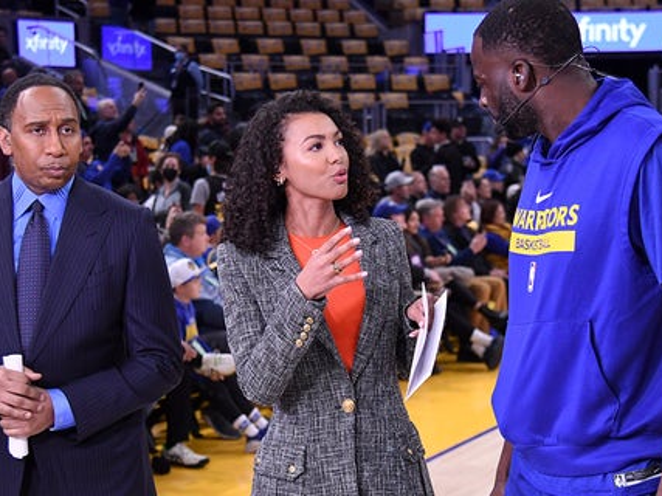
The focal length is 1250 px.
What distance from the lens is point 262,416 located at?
7.43 m

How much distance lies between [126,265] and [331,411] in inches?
22.0

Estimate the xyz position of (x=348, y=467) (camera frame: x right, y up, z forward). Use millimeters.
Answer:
(37, -483, 2751)

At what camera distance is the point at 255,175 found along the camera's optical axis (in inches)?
116

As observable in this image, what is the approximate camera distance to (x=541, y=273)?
6.95ft

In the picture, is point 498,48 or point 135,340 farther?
point 135,340

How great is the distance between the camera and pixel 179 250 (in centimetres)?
715

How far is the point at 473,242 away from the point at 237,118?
7096 mm

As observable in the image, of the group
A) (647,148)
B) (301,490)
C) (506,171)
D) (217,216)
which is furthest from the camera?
(506,171)

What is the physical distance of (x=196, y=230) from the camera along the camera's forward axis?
714cm

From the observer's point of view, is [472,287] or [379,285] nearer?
[379,285]

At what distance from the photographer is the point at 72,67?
16.7 metres

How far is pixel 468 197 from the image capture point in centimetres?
1146

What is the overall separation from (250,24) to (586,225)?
742 inches

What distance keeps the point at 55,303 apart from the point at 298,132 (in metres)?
0.70

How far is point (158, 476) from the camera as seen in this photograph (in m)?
6.43

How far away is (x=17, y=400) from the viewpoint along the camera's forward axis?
8.39ft

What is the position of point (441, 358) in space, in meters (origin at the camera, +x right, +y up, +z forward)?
(0.86, -0.87, 9.81)

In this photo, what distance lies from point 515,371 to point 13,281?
1.15m

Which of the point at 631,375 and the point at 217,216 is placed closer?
the point at 631,375

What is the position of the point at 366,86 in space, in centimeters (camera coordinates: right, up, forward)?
(53, 242, 1869)

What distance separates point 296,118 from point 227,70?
15316mm

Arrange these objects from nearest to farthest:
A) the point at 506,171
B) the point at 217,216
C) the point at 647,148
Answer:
1. the point at 647,148
2. the point at 217,216
3. the point at 506,171
